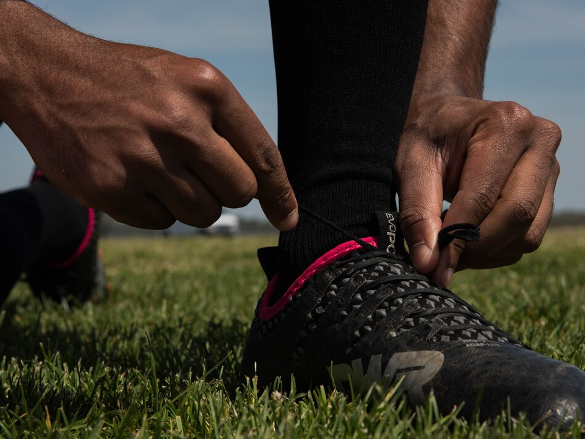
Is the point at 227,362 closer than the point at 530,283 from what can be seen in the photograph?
Yes

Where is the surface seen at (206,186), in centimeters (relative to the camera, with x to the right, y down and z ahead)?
(-16, -6, 119)

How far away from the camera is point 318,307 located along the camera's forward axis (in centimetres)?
145

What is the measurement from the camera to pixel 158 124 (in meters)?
1.09

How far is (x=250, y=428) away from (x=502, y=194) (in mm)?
826

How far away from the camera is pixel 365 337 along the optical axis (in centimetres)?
137

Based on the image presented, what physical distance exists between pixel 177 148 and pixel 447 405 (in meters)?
0.70

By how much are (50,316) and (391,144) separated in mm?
1824

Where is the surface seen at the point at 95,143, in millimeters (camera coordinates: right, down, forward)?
(-355, -136, 1132)

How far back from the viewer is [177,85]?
1.10m

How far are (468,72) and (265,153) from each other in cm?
102

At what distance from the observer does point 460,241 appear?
1.50 m

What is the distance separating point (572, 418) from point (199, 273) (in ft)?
11.8

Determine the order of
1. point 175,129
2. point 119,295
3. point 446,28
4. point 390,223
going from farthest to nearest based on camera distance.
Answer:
point 119,295, point 446,28, point 390,223, point 175,129

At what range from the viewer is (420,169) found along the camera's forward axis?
1.63m

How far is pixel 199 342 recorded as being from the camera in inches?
80.0

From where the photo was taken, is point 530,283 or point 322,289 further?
point 530,283

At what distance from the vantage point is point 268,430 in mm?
1078

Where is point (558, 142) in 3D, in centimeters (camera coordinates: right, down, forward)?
(69, -20, 163)

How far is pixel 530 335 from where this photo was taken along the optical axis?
6.48ft

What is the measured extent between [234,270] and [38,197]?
6.82ft

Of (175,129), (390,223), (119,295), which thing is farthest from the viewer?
(119,295)

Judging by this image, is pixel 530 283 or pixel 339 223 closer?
pixel 339 223
